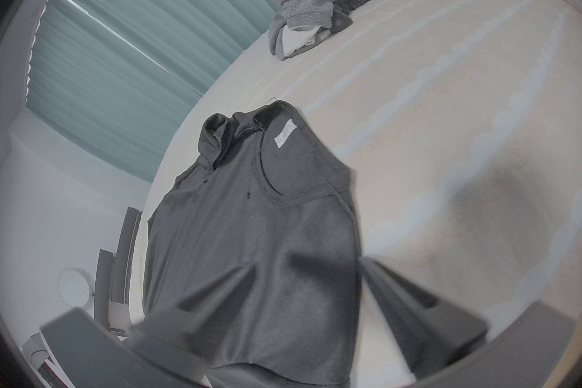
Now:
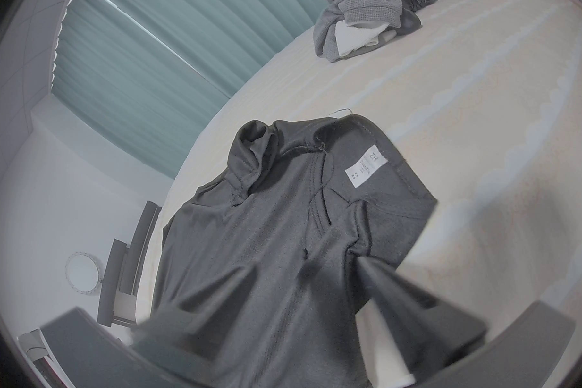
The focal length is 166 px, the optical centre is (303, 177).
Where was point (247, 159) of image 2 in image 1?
[211, 142]
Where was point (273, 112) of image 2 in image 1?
[235, 106]
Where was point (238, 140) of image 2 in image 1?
[204, 130]
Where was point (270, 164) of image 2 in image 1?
[228, 144]
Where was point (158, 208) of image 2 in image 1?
[139, 213]
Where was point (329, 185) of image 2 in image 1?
[265, 150]
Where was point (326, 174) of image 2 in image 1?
[264, 144]
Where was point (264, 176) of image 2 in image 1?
[224, 153]
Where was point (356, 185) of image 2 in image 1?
[279, 146]
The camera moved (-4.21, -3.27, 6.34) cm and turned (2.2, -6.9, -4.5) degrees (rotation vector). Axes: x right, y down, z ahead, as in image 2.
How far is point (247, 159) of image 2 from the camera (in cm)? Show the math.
In image 1: (211, 142)
Lens distortion: too large to triangulate
Depth by eye: about 18.6 cm
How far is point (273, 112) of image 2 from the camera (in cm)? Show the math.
In image 1: (235, 106)
Lens distortion: too large to triangulate
Depth by eye: about 31.1 cm
